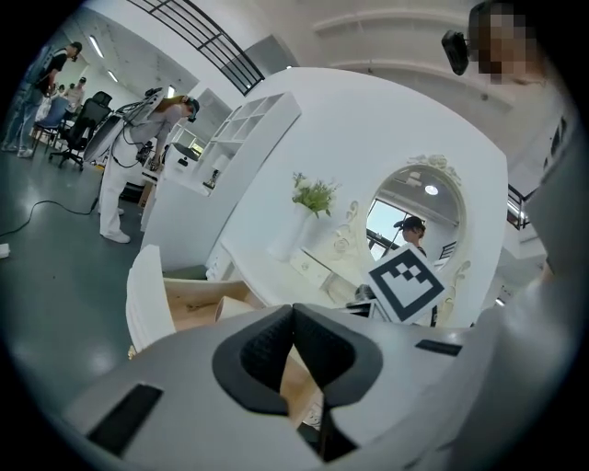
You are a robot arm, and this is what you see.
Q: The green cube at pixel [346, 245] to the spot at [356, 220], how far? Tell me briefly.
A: I don't see the green cube anywhere in the frame.
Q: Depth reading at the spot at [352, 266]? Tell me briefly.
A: 58.6cm.
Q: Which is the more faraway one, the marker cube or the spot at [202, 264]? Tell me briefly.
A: The spot at [202, 264] is further away.
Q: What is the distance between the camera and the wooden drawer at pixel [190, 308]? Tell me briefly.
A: Estimated at 24.9cm.
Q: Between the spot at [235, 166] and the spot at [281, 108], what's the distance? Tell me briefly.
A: 66.5cm
